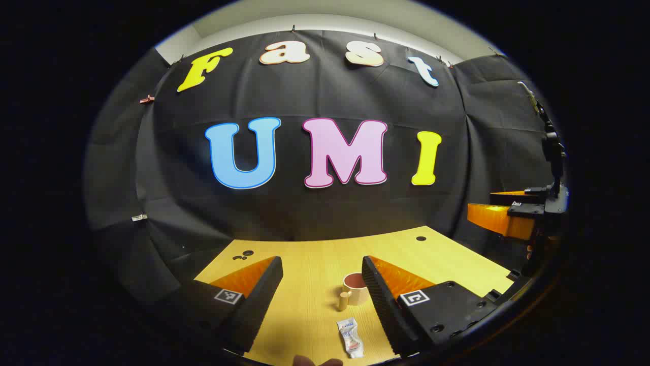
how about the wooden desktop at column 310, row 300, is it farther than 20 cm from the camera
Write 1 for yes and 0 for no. 1
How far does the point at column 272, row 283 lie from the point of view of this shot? Around 10.7 cm.
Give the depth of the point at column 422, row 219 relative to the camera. Around 77.9 cm.
